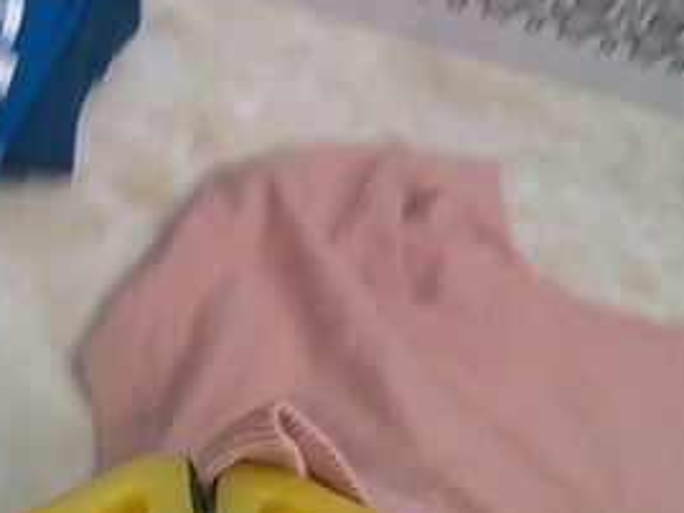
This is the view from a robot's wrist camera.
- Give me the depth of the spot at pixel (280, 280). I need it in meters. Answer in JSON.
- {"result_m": 0.490}
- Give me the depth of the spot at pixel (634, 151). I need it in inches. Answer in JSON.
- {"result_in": 28.6}
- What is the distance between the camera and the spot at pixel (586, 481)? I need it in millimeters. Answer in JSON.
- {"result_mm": 505}
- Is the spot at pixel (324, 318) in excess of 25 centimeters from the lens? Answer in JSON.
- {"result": true}
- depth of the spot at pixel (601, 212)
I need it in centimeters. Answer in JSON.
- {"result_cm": 66.1}
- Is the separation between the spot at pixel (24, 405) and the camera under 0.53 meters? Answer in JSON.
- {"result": true}
